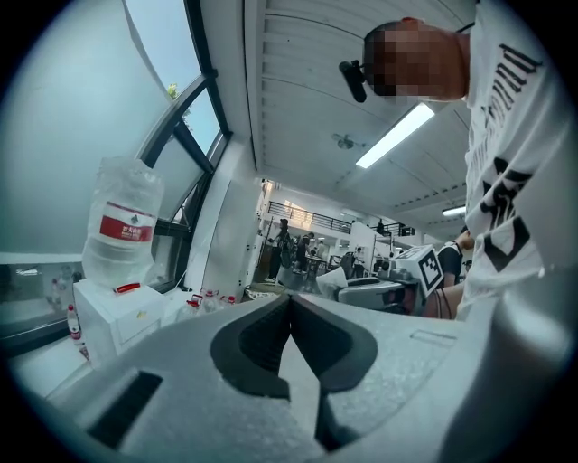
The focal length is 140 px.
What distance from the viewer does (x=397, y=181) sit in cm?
225.2

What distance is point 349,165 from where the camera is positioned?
7.589 ft

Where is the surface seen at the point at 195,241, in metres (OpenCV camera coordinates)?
(-1.142, 0.145, 1.465)

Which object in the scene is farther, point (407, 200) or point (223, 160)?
point (407, 200)

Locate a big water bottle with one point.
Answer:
(122, 226)

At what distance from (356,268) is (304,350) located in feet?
12.317

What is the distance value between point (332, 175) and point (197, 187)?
2577 millimetres

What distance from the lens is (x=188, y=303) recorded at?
97.8cm

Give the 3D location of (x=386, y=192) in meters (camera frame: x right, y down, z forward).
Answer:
(2.292, -0.892, 2.746)

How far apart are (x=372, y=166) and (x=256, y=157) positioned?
7.283 ft

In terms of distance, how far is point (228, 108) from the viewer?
1.288 m

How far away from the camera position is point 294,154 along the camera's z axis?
2.398m

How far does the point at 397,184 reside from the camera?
2328 mm

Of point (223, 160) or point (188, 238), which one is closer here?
point (188, 238)

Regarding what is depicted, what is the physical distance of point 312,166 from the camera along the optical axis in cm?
266.1

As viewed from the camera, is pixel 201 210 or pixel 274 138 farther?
pixel 274 138

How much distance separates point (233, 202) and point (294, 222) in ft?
8.268

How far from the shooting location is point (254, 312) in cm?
7.1
